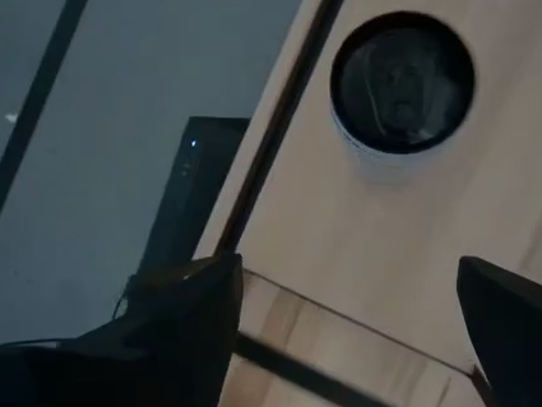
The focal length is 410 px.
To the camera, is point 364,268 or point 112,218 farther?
point 112,218

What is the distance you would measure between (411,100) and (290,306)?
246 millimetres

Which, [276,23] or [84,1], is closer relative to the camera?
[276,23]

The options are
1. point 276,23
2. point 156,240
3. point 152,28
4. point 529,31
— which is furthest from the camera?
point 152,28

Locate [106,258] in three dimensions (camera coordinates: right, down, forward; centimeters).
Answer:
(-50.6, 17.2, 135.8)

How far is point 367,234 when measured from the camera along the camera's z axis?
0.979 feet

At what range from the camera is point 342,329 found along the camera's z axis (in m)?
0.345

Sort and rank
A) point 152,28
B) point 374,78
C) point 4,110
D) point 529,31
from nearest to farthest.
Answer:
point 374,78 < point 529,31 < point 152,28 < point 4,110

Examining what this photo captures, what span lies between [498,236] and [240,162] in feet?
0.698

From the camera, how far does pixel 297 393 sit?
0.352m

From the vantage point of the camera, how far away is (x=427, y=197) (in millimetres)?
289

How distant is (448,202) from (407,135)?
0.159 metres

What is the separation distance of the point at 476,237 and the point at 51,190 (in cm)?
141.5

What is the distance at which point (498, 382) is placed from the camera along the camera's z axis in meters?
0.084

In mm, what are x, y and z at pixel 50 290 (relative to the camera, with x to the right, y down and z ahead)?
(-694, 277, 1403)

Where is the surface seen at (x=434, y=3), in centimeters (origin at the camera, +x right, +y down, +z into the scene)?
(12.1, -14.9, 29.3)

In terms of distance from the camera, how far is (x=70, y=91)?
1416 mm

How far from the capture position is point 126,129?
1361 millimetres

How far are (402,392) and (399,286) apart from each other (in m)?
0.106

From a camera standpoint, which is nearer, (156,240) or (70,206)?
(156,240)

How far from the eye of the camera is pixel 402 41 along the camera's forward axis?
149 millimetres

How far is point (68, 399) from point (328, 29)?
322 mm

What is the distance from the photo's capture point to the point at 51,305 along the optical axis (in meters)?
1.399
